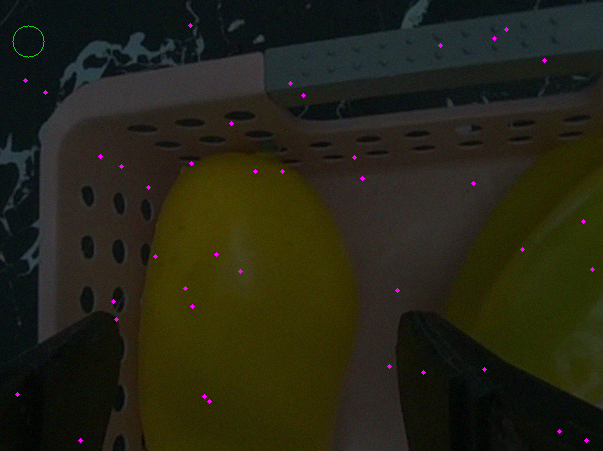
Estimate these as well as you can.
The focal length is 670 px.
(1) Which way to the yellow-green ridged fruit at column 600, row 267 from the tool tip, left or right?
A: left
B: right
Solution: B: right
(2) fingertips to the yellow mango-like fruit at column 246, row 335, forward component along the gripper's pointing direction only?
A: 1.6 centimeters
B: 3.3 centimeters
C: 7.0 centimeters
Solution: A: 1.6 centimeters
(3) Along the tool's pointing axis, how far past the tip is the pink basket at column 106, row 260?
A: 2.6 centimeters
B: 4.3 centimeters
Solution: B: 4.3 centimeters
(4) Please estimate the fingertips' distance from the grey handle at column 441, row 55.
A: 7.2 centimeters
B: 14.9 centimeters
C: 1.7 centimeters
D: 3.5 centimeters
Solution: A: 7.2 centimeters
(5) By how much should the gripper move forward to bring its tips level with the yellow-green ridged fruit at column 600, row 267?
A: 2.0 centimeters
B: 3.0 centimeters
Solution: A: 2.0 centimeters
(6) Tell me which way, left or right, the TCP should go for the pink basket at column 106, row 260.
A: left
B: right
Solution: A: left
